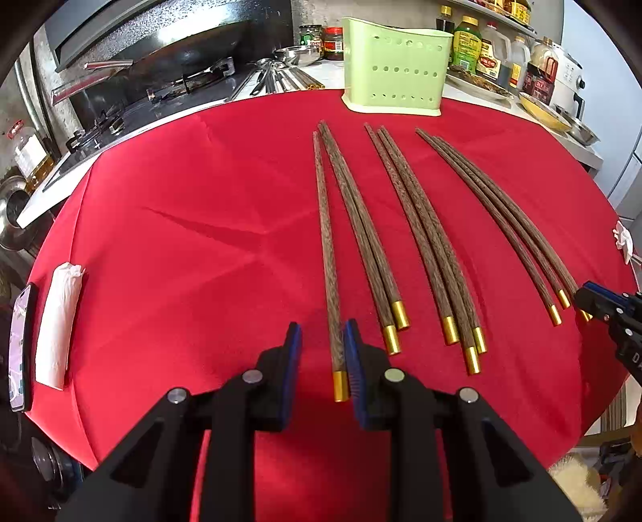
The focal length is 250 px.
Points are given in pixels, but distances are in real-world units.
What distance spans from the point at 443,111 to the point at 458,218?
0.256m

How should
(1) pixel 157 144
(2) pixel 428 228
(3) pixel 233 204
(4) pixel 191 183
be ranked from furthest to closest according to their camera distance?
(1) pixel 157 144 → (4) pixel 191 183 → (3) pixel 233 204 → (2) pixel 428 228

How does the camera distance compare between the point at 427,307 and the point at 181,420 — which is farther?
the point at 427,307

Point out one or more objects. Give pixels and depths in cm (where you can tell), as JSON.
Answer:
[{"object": "phone", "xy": [20, 345]}, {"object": "folded white cloth", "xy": [58, 321]}, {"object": "green perforated utensil holder", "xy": [395, 74], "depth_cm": 22.8}, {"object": "red tablecloth", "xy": [180, 241], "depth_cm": 17.3}]

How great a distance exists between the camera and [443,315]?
128mm

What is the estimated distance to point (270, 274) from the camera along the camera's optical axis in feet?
0.501

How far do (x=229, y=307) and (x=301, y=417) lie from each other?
7.7 cm

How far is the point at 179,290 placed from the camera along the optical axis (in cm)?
15.0

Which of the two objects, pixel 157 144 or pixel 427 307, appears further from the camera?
pixel 157 144

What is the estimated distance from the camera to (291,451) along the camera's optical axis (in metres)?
0.099

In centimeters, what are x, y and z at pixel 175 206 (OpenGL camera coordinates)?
(-13.4, 5.9, -19.6)

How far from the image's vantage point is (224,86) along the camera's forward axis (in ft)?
1.333

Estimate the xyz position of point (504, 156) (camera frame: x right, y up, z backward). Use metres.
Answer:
(0.239, 0.148, -0.227)

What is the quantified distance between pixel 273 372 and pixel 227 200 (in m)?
0.158

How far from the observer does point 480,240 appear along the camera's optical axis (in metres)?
0.160

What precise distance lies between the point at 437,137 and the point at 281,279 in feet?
0.799

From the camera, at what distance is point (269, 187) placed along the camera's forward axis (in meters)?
0.197

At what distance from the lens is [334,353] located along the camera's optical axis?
125mm
